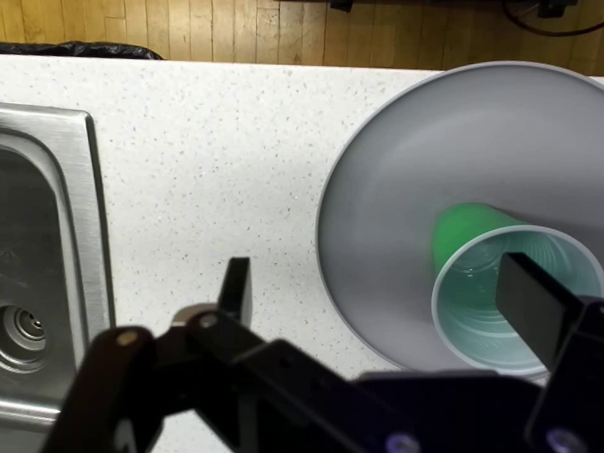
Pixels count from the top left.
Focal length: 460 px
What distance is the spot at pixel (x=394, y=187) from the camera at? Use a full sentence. Seen from the camera, the spot at pixel (x=394, y=187) lies at a depth of 37.0 centimetres.
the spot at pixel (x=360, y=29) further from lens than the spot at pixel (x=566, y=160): yep
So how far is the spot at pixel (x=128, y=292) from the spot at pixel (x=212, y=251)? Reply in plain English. Straight-line distance, the spot at pixel (x=128, y=292) to the spot at pixel (x=212, y=251): 9.7 centimetres.
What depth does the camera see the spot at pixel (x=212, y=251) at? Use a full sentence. The z-distance from the camera to the spot at pixel (x=212, y=251) is 41.1 centimetres.
